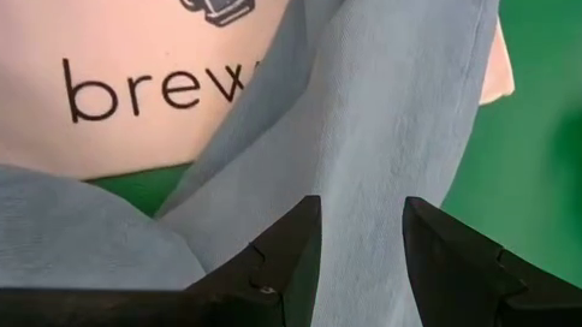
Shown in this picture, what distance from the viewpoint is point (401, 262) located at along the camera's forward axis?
20.4 cm

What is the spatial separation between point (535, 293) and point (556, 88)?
243mm

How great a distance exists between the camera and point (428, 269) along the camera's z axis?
0.275ft

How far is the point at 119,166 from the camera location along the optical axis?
19.2 centimetres

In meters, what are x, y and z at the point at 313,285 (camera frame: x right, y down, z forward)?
(0.005, 0.028, 0.090)

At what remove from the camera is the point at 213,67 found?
202mm

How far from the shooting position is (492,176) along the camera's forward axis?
23.2 centimetres

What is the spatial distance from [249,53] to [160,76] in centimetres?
4.6

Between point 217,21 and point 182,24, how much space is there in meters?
0.018

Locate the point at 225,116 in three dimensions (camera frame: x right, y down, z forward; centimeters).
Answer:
(-3.3, -2.5, 20.2)

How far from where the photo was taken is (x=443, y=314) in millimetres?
77

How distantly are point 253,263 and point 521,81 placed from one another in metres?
0.240

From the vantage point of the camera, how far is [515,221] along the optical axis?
23.4cm

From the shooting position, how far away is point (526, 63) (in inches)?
9.42

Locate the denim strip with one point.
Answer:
[397,107]

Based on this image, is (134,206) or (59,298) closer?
(59,298)
